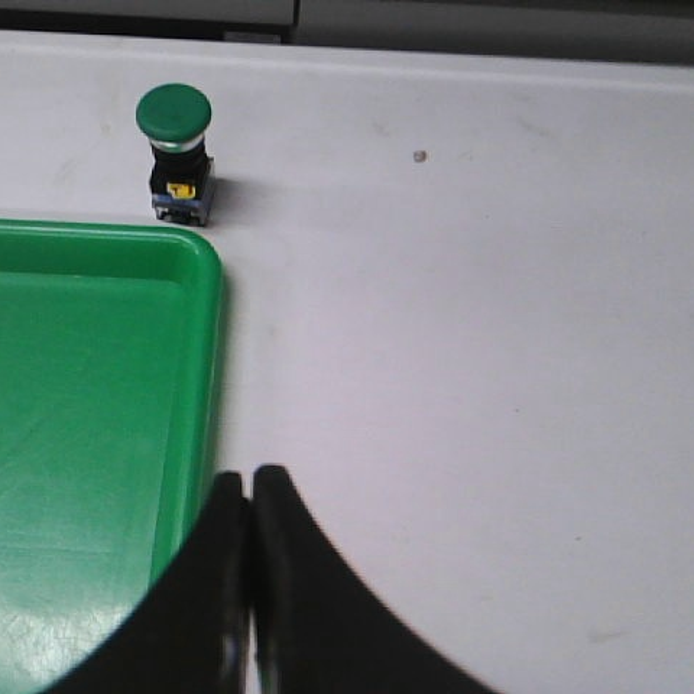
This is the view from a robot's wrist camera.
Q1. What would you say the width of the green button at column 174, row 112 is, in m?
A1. 0.036

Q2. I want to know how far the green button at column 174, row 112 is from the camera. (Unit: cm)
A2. 35.3

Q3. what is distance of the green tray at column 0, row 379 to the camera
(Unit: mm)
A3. 366

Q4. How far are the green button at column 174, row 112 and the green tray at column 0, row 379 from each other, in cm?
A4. 16.2

